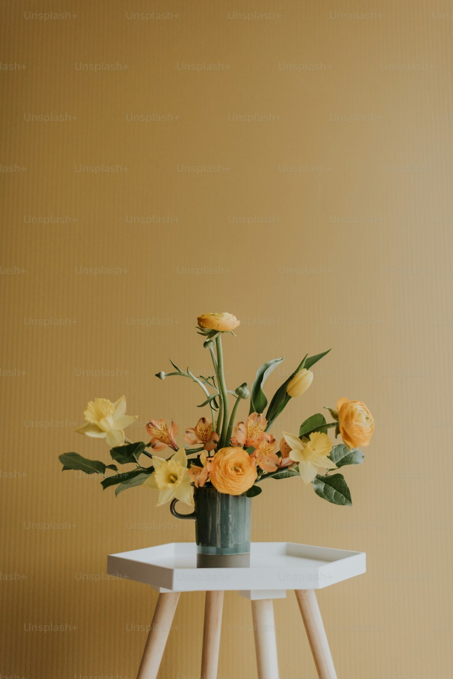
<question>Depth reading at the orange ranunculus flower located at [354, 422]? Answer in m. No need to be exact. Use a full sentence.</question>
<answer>From the look of it, the orange ranunculus flower located at [354, 422] is 1.2 meters from the camera.</answer>
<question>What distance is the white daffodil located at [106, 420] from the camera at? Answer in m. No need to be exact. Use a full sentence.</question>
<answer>The camera is separated from the white daffodil located at [106, 420] by 1.2 meters.</answer>
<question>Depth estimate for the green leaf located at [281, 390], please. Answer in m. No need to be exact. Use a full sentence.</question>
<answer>The estimated depth of the green leaf located at [281, 390] from the camera is 1.3 meters.</answer>
